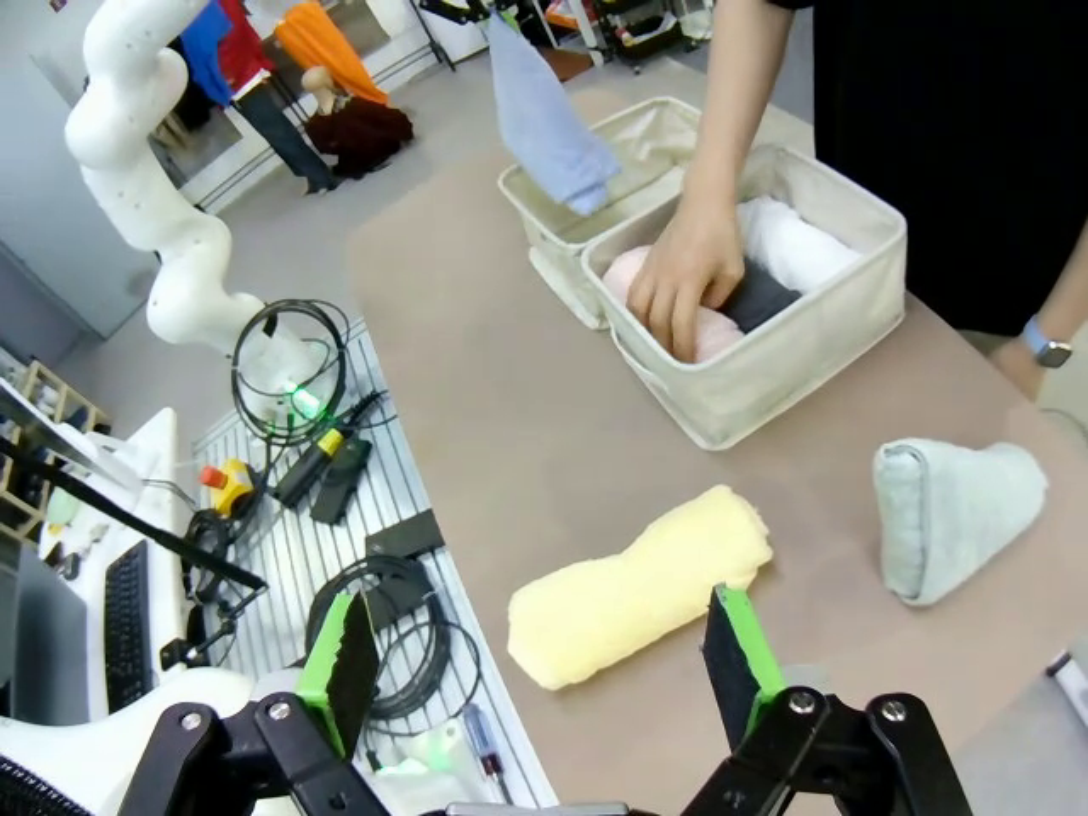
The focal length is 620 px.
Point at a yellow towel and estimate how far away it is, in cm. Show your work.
Position in the image: (590, 612)
Edge pixels: (511, 655), (762, 524)
Span in pixels = sqrt((762 - 511)^2 + (655 - 524)^2) = 283 px
Real span ≈ 23.9 cm
Distance from the camera = focal length * real span / span in pixels = 620 * 23.9 / 283 = 52.4 cm
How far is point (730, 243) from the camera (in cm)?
55.1
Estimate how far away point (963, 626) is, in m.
0.425
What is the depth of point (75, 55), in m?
2.606
